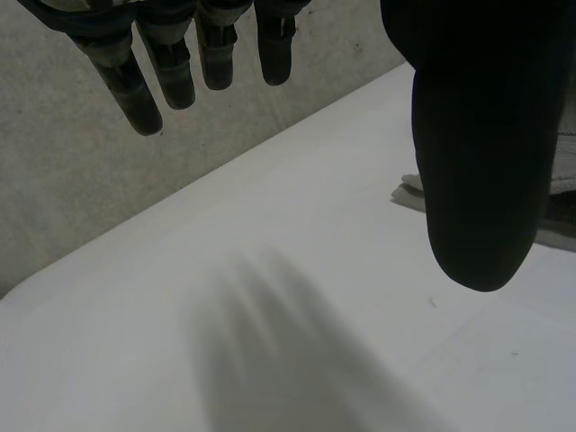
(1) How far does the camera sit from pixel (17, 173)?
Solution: around 0.534 m
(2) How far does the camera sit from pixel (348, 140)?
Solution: around 0.496 m
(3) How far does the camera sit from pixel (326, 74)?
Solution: around 0.697 m
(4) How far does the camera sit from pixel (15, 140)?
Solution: around 0.522 m
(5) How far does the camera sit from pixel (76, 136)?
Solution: around 0.552 m
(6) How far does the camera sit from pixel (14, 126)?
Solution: around 0.516 m
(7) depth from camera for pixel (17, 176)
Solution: around 0.536 m
